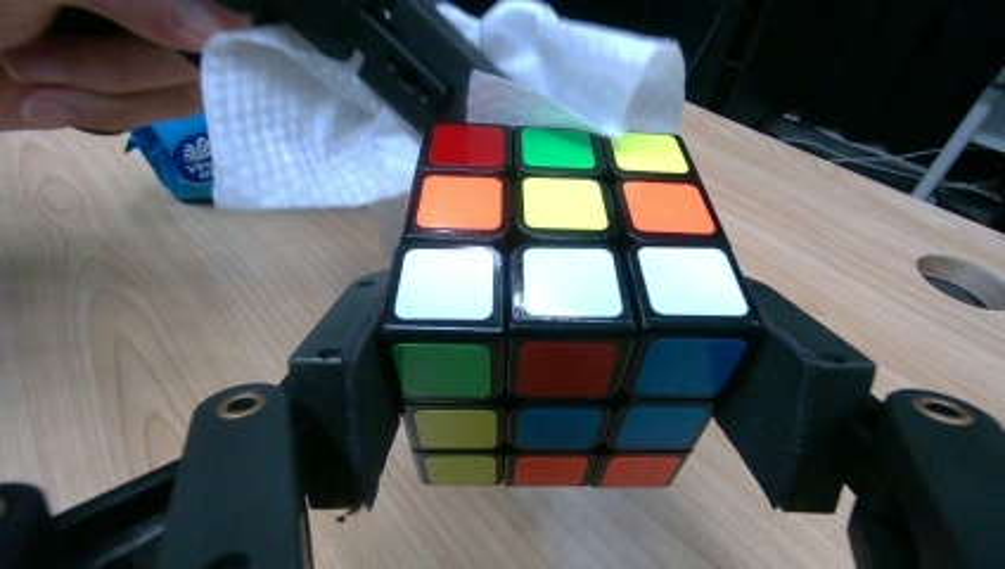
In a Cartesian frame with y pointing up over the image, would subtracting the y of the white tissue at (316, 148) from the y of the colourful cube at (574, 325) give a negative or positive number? Negative
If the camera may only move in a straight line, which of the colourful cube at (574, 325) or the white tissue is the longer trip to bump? The white tissue
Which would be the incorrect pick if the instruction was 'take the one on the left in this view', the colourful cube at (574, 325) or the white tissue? The colourful cube
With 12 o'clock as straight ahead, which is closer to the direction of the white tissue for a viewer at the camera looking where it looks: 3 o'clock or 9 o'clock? 9 o'clock
